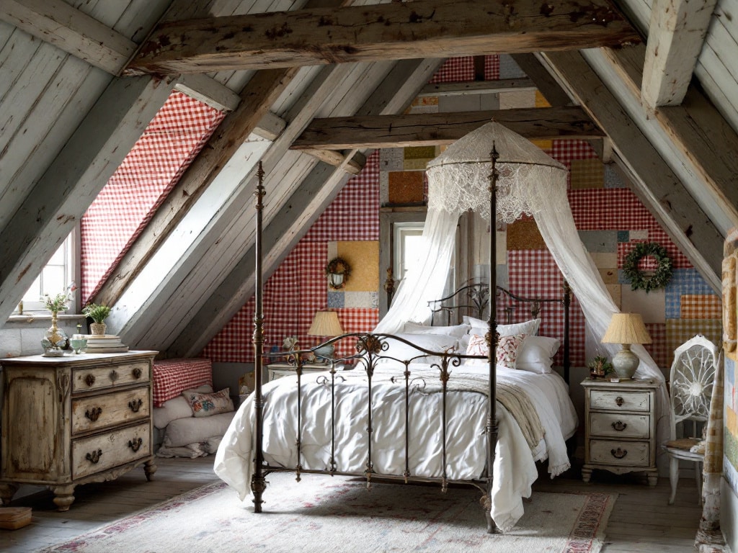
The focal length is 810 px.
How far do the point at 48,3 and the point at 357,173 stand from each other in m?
4.15

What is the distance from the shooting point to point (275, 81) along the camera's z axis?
5.16m

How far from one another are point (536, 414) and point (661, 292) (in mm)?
2288

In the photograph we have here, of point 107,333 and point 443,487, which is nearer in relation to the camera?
point 443,487

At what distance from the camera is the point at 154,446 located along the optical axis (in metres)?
6.77

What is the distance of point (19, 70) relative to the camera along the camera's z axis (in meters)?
3.73

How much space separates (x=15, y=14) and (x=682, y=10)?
267cm

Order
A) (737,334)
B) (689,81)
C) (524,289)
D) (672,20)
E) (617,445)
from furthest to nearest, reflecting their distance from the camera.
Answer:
(524,289)
(617,445)
(737,334)
(689,81)
(672,20)

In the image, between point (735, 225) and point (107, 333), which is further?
point (107, 333)

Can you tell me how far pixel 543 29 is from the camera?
3.75 metres

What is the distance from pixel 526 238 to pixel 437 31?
3.49 metres

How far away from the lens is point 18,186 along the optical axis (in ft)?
14.1

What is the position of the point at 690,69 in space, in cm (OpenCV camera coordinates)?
(121, -78, 305)

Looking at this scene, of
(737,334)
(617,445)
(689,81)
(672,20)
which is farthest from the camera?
(617,445)

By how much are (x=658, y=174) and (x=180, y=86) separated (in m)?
2.82

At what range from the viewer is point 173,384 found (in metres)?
6.93

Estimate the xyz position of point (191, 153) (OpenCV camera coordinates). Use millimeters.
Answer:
(-1171, -810, 5332)

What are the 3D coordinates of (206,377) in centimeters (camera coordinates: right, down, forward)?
(-154, 96, 764)

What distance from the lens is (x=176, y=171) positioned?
17.7 feet

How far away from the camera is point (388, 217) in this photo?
750 centimetres

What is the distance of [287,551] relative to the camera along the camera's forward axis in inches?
160

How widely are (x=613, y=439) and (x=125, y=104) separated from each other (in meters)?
4.03

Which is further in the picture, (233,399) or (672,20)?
(233,399)
